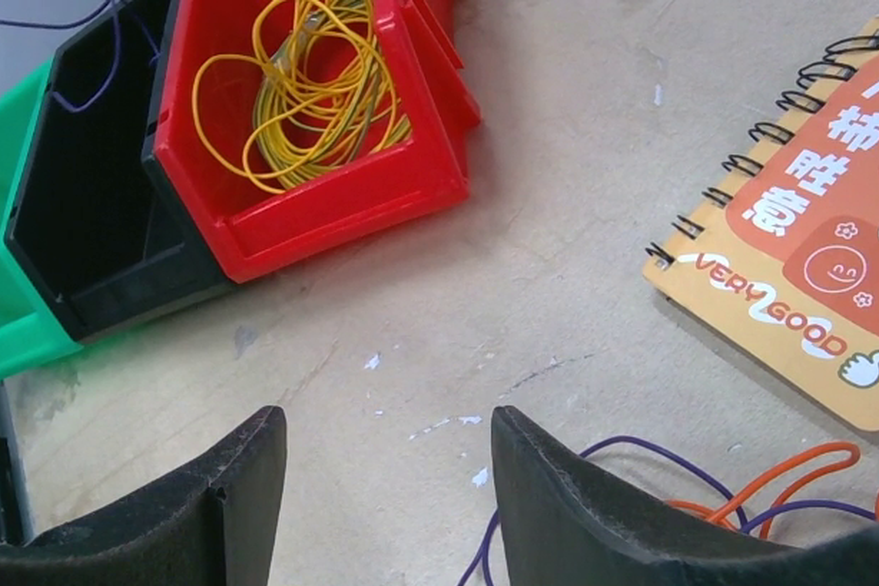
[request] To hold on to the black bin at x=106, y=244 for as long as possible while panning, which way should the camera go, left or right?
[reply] Left.
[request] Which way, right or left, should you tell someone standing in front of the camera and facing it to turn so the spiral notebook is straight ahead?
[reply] Left.
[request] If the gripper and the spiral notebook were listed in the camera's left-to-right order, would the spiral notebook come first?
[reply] No.
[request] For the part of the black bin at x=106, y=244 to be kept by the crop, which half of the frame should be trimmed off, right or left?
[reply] Right.
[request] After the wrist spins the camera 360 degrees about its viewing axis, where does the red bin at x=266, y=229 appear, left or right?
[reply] Left.
